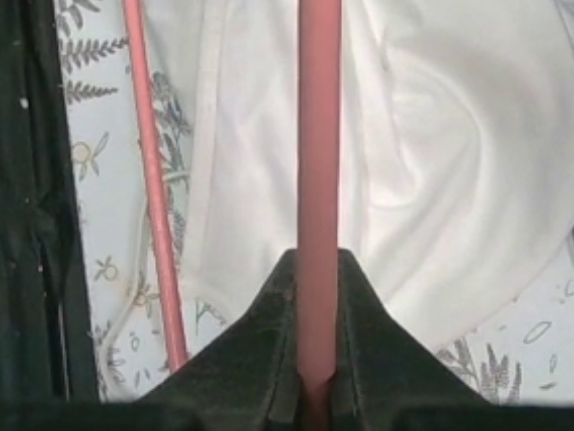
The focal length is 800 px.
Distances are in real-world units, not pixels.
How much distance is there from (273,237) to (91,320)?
8.2 centimetres

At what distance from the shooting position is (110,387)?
0.326 m

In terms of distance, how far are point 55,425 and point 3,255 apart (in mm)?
322

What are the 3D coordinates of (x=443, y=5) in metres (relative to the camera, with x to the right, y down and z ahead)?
(0.062, -0.083, 0.308)

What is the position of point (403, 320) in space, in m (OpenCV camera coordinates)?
(0.046, 0.041, 0.314)

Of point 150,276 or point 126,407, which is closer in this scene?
point 126,407

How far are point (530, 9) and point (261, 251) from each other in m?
0.143

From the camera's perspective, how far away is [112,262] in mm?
331

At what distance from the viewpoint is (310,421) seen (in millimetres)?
87

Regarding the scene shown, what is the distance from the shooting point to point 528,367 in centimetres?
31.7

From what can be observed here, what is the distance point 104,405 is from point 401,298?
0.284 m

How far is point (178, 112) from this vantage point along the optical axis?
336 mm

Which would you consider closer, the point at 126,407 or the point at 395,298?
the point at 126,407

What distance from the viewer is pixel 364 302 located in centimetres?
11.4

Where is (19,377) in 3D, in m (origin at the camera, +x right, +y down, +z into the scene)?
(-0.108, 0.065, 0.331)

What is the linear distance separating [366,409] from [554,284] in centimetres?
26.4

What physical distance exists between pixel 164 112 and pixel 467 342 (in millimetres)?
157

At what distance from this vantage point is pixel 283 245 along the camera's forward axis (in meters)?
0.319

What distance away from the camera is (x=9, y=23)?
0.350m

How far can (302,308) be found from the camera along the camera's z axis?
3.77 inches
